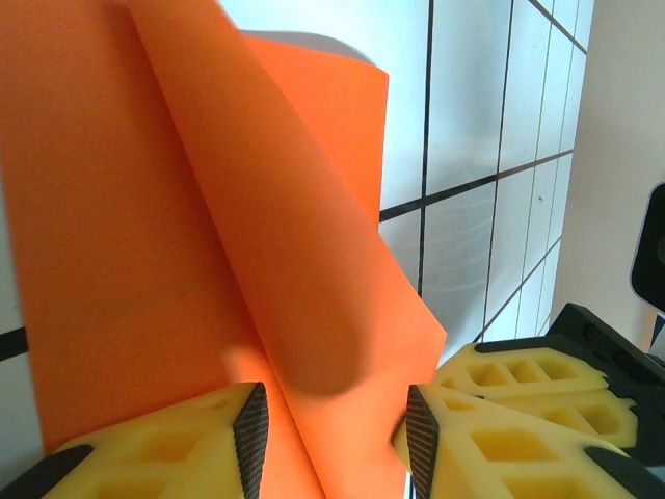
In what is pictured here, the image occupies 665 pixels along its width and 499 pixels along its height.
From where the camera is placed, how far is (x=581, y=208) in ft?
1.765

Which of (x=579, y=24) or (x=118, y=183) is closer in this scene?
(x=118, y=183)

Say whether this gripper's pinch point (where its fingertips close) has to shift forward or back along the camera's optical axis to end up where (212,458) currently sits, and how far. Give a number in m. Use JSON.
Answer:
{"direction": "back", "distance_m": 0.033}

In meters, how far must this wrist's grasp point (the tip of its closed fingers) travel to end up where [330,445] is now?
0.021

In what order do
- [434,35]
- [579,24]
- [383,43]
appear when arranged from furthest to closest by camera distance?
[579,24] > [434,35] > [383,43]

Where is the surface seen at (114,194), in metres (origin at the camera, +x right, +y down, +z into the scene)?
(-0.036, -0.009, 0.068)

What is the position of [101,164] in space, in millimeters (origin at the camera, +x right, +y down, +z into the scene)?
(-37, -14, 65)

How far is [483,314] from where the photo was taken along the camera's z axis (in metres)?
0.264

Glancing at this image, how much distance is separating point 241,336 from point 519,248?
10.85 inches

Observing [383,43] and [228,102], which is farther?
[383,43]

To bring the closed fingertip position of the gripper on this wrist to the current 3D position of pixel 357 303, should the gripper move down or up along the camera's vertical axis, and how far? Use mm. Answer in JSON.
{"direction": "up", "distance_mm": 22}

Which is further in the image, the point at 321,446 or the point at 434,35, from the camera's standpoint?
the point at 434,35

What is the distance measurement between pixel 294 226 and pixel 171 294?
27 mm

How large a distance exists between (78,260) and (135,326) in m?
0.016

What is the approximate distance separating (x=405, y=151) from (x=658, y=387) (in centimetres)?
11.0

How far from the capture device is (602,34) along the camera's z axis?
0.480 meters

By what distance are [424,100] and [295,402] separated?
114 mm

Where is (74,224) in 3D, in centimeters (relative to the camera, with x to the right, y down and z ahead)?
(-4.0, -0.4, 6.3)

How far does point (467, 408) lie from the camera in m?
0.076

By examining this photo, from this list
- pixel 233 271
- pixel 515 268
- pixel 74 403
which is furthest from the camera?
pixel 515 268

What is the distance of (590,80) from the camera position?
496mm

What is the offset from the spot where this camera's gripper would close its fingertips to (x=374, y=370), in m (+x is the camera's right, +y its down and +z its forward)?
(0.010, -0.004, 0.010)

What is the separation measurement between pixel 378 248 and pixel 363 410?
44mm

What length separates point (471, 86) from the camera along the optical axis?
0.610 ft

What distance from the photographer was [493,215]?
0.246 metres

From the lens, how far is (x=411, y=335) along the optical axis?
10.9cm

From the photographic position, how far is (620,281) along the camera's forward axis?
53.6 centimetres
